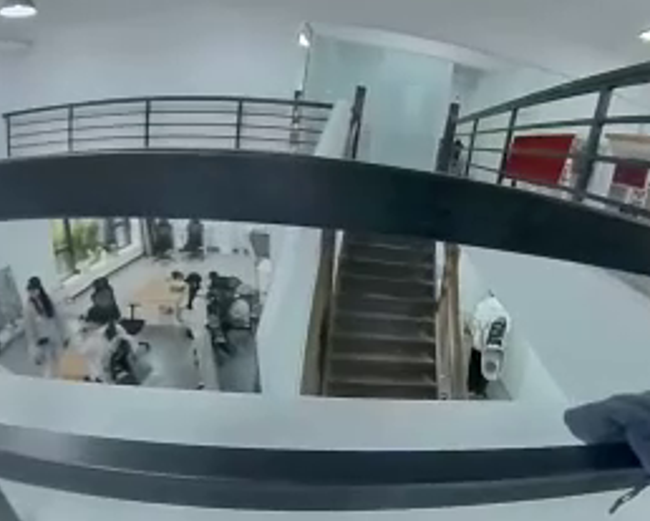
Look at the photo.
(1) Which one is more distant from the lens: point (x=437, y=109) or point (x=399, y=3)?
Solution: point (x=437, y=109)
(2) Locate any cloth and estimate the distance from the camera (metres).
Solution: (x=638, y=434), 0.19 metres
